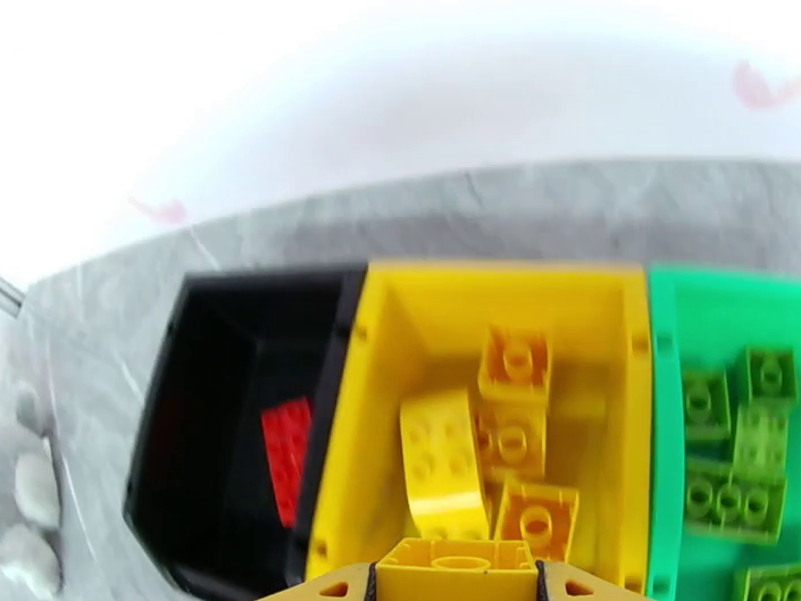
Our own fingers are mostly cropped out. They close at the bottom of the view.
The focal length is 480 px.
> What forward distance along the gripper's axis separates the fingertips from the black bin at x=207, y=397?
15.5 centimetres.
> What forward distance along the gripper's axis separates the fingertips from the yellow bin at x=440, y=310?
14.7 centimetres.
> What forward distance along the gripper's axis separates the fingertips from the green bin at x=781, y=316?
10.6 centimetres.
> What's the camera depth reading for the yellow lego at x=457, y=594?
7.8 centimetres.
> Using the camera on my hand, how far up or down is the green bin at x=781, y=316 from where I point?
1.7 centimetres up.
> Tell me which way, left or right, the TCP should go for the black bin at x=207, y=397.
Left.
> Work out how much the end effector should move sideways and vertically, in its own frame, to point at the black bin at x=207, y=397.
14.5 centimetres left, then 5.7 centimetres down.
